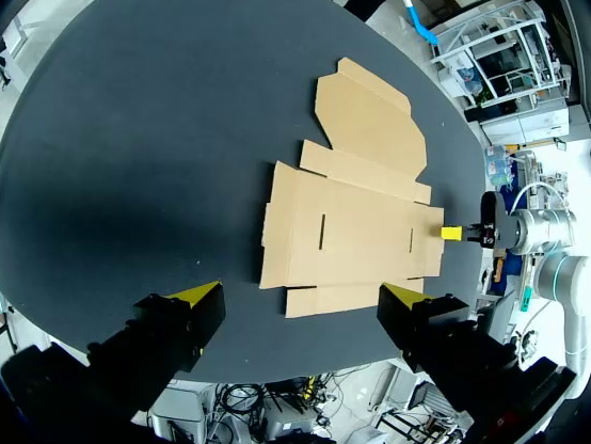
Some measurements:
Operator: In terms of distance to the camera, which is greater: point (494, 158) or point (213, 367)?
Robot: point (494, 158)
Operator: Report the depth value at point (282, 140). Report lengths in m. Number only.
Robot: 0.255
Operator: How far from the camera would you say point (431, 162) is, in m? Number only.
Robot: 0.403
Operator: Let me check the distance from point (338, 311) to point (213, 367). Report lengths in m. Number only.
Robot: 0.181
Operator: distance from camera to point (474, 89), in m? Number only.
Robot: 1.936
